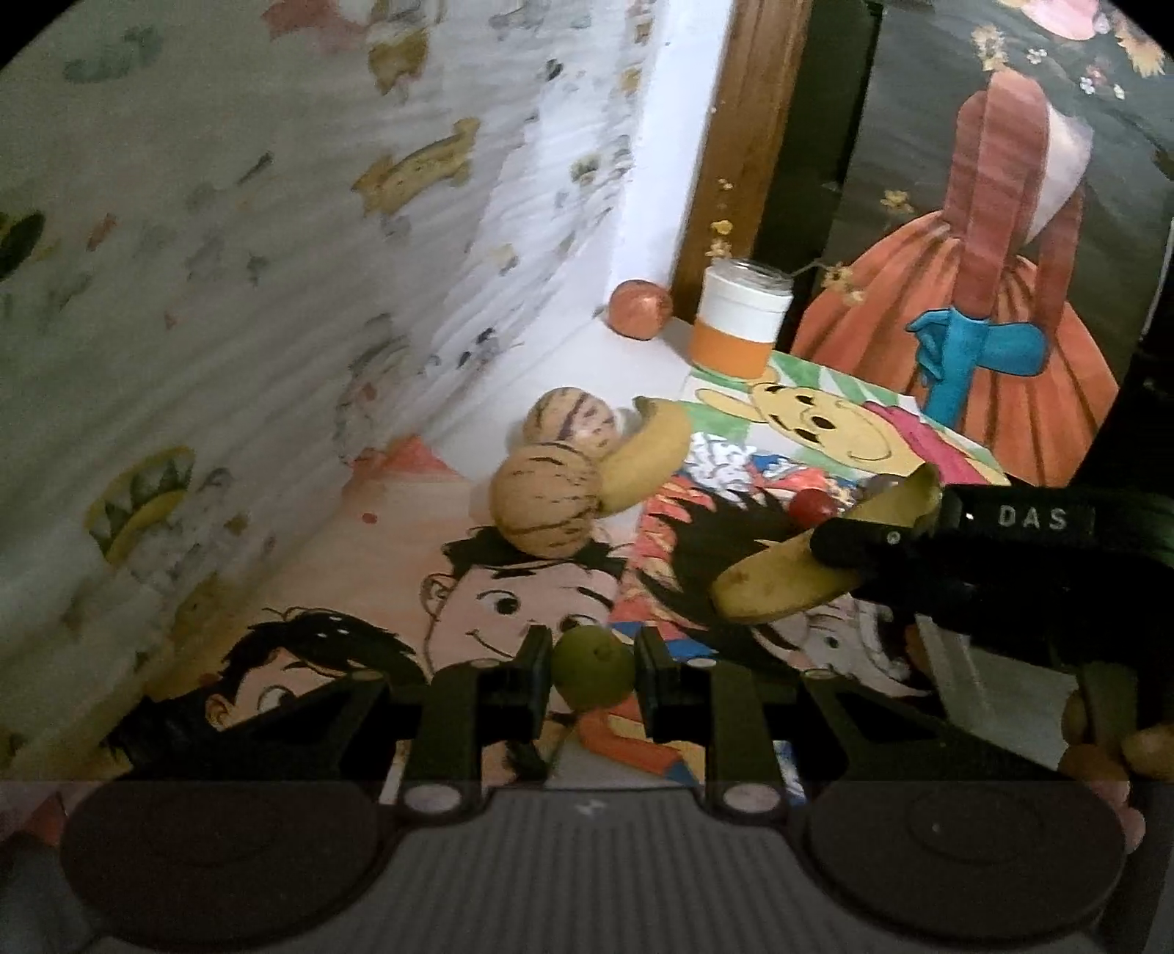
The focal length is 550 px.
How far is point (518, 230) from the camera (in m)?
0.274
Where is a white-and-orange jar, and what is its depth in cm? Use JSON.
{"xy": [742, 320], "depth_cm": 45.7}
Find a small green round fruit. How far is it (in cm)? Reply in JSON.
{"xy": [593, 672], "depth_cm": 13.3}
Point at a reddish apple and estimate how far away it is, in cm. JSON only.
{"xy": [643, 309], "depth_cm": 50.5}
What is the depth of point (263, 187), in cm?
10.1
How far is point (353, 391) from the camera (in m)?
0.183
